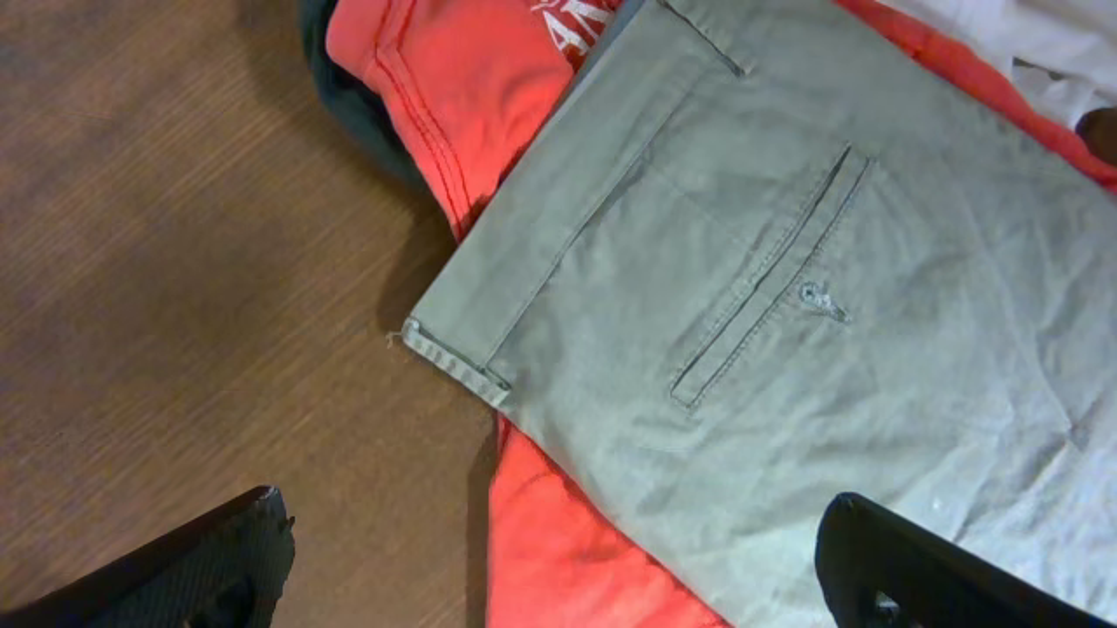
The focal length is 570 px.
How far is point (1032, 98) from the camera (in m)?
0.277
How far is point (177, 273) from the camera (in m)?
0.244
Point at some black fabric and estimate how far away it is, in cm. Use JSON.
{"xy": [351, 102], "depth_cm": 21.4}
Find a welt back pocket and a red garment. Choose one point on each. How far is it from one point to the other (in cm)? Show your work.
Welt back pocket: at (742, 320), depth ≈ 23.7 cm
Red garment: at (463, 63), depth ≈ 21.4 cm
Gap in the image plane ≈ 14.9 cm
Depth gap = 23.7 - 21.4 = 2.3 cm
Total distance = √(gap in the image plane² + depth gap²) = √(14.9² + 2.3²) = 15.1 cm
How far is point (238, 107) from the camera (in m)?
0.255
